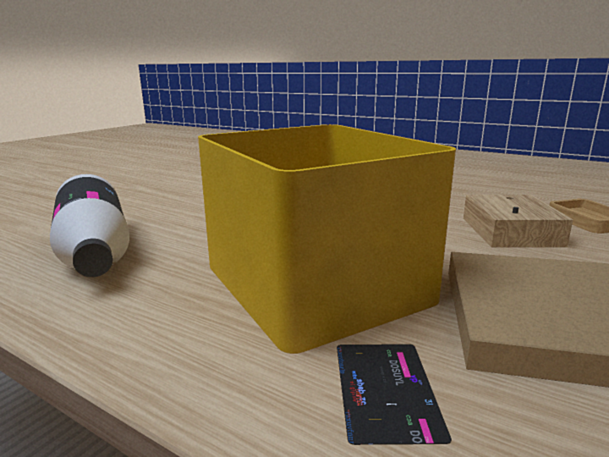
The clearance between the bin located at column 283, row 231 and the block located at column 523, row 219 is 12.8 cm.
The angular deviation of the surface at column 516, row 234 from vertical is 0°.
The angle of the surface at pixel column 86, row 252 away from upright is 0°.
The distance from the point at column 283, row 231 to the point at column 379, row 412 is 11.7 cm.
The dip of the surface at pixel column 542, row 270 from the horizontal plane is 0°.
